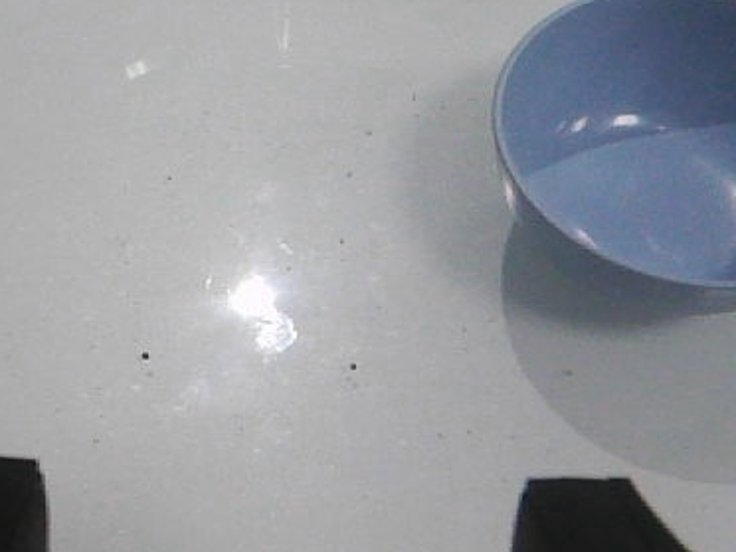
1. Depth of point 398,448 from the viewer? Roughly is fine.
0.34 m
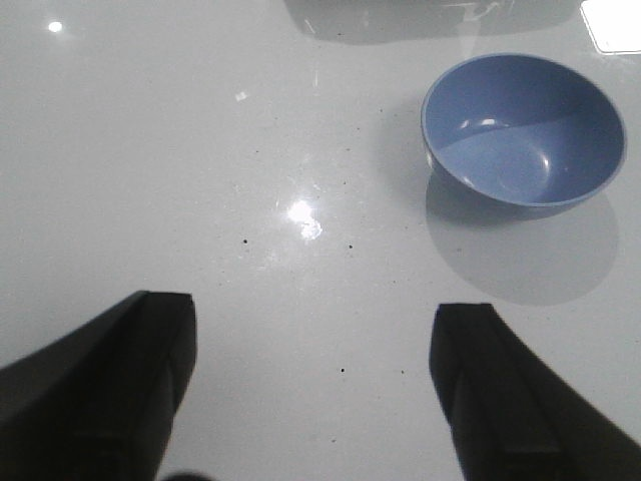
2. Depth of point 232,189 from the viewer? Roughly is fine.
0.39 m
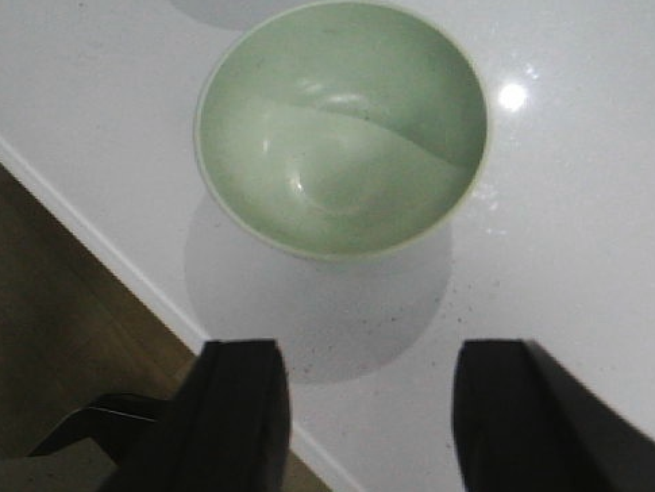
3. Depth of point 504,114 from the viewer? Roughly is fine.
0.36 m
